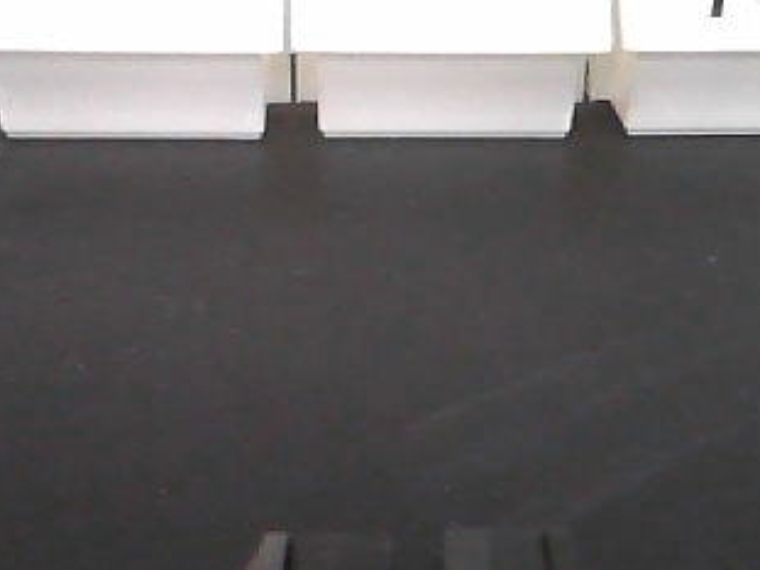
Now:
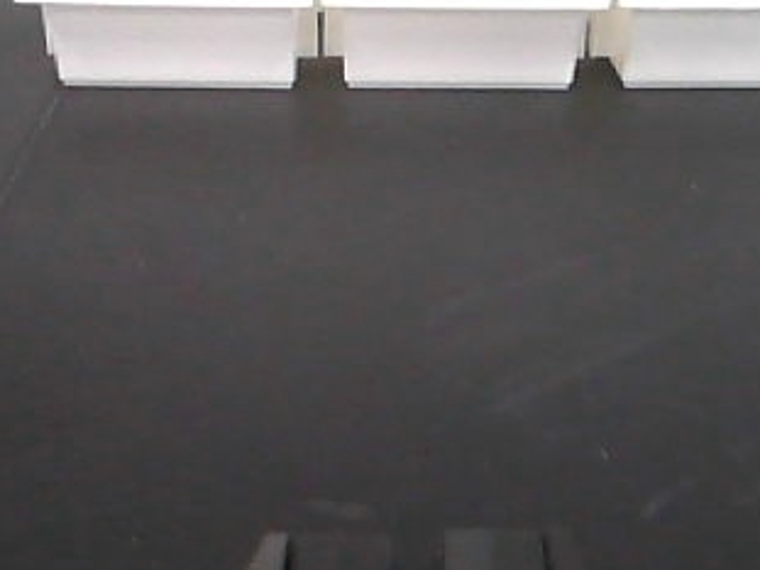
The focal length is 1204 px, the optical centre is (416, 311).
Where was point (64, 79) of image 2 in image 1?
[8, 131]
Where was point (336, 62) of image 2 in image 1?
[309, 108]
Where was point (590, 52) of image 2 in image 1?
[589, 95]
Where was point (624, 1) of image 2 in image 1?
[628, 44]
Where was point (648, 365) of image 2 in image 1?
[670, 492]
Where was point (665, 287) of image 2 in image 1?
[685, 387]
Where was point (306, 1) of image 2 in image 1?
[276, 45]
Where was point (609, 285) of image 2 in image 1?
[620, 384]
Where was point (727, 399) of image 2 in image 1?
out of view
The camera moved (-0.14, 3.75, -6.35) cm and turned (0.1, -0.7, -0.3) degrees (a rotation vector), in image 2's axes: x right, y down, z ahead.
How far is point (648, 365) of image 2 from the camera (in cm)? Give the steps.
Same point in image 1: (670, 492)
Lens distortion: small
Corrected for the turn = (670, 492) rotated by (-0.1, 0.7, 0.3) degrees = (685, 496)
Parallax in y = 496 − 365 = 131 px
Pixels from centre = 496 − 311 = 185 px
Depth = (focal length × move down − pixels from centre × move ahead) ÷ parallax = (1204 × 3.75 − 185 × (-6.35)) ÷ 131 = (4515 − (-1174.75)) ÷ 131 = 5689.75 ÷ 131 = 43.4 cm
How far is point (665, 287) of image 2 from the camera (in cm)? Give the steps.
Same point in image 1: (685, 387)
Lens distortion: small
Corrected for the turn = (685, 387) rotated by (-0.1, 0.7, 0.3) degrees = (700, 391)
Parallax in y = 391 − 287 = 104 px
Pixels from centre = 391 − 311 = 80 px
Depth = (focal length × move down − pixels from centre × move ahead) ÷ parallax = (1204 × 3.75 − 80 × (-6.35)) ÷ 104 = (4515 − (-508)) ÷ 104 = 5023 ÷ 104 = 48.3 cm
